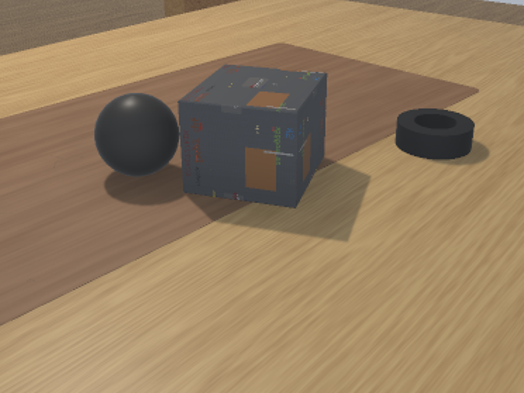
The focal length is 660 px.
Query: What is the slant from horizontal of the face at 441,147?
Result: ~90°
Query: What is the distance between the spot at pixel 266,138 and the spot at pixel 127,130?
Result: ~3.6 inches
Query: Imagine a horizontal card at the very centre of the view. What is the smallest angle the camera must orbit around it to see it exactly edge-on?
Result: ~28°
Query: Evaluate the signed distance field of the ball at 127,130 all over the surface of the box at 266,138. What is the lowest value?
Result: ~0.5 inches
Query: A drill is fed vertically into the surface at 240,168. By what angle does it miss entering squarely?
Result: ~90°
